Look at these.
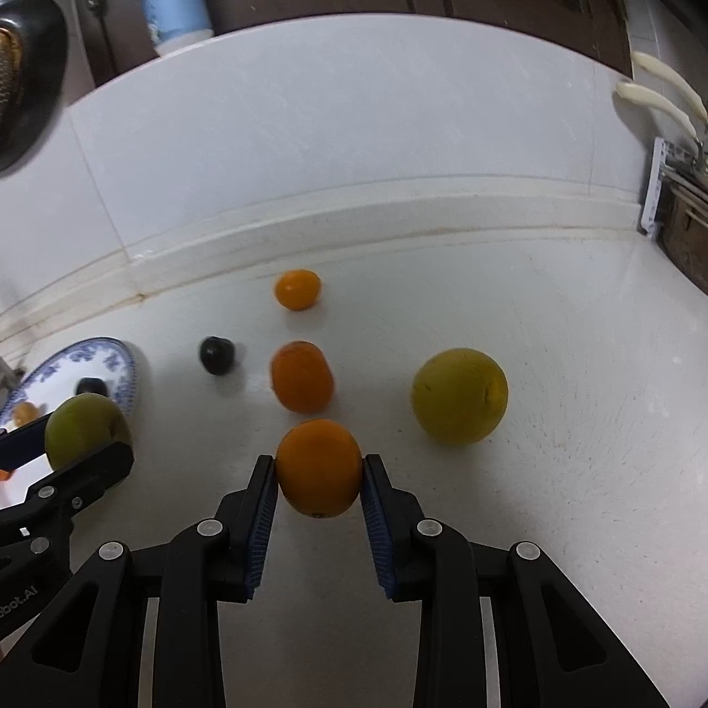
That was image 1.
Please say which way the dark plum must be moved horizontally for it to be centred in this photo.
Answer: Right
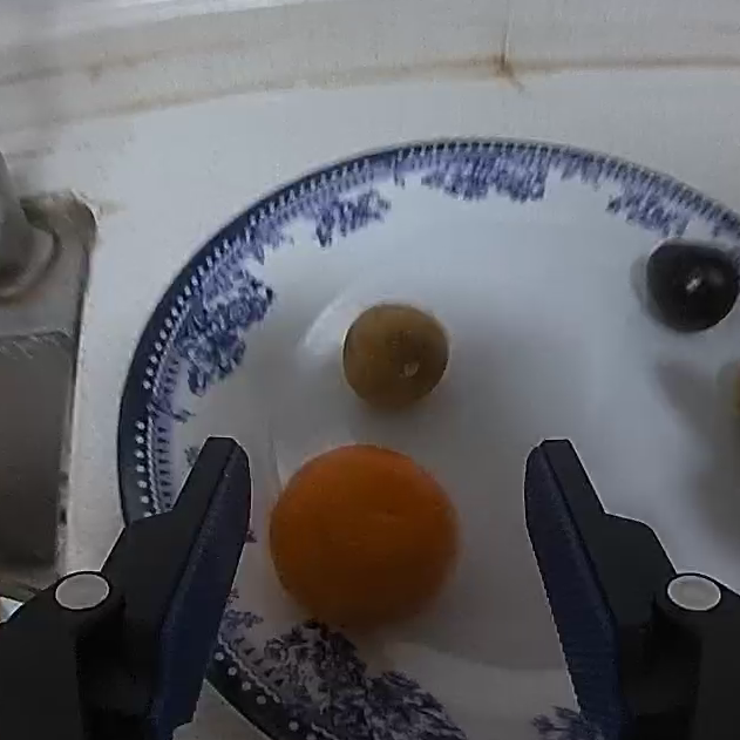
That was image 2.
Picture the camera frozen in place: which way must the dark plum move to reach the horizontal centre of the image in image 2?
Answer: Left
